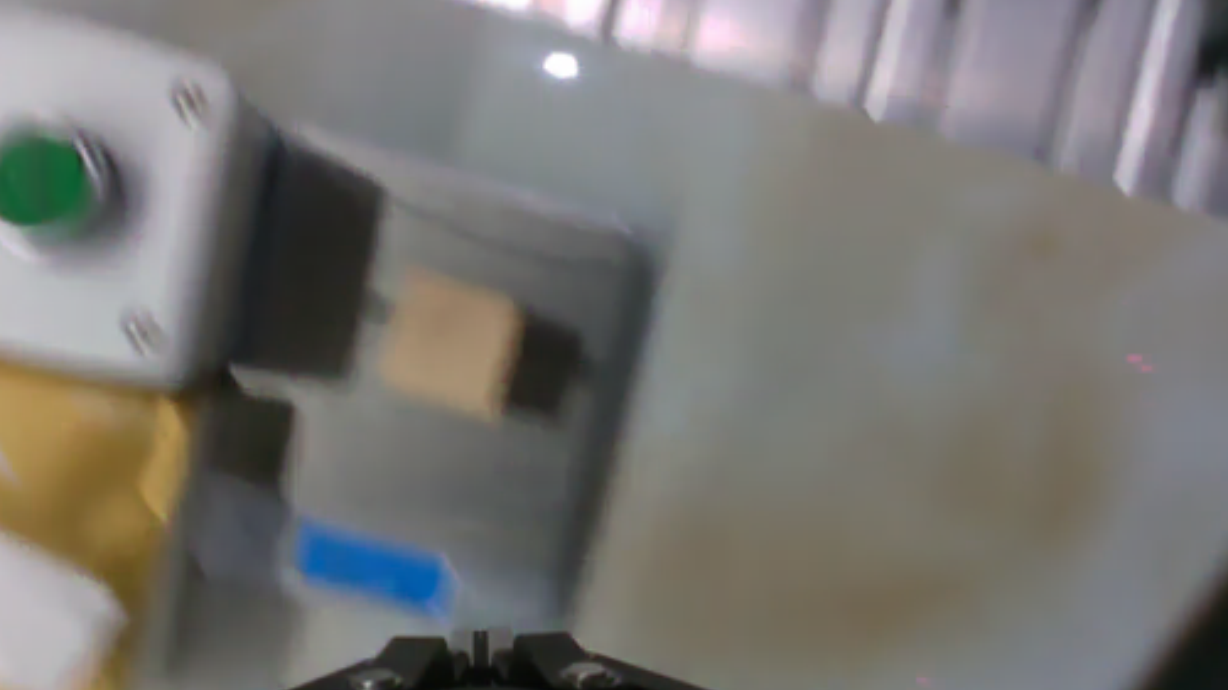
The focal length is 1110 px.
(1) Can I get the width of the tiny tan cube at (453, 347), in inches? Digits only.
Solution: 1.4
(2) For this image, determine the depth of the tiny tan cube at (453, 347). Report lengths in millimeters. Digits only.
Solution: 282
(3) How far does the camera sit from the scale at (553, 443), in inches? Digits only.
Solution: 12.6
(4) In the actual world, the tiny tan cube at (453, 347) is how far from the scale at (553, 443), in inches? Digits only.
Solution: 2.1
